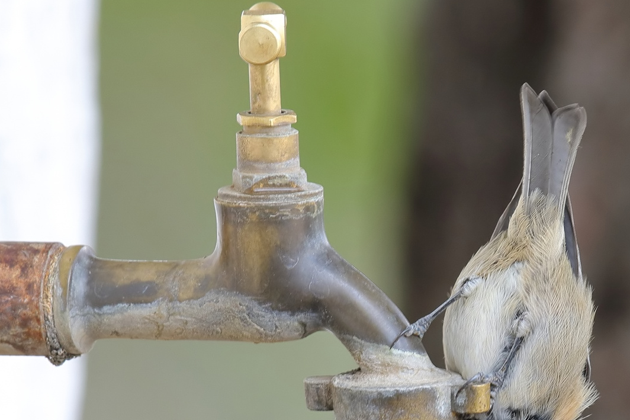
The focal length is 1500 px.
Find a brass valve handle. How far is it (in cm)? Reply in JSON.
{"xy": [264, 55], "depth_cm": 32.3}
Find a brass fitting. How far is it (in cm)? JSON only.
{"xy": [266, 111], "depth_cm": 33.6}
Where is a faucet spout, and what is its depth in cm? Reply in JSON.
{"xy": [235, 287], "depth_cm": 34.1}
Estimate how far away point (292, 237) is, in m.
0.34
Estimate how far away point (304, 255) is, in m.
0.34
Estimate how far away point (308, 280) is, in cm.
34.2
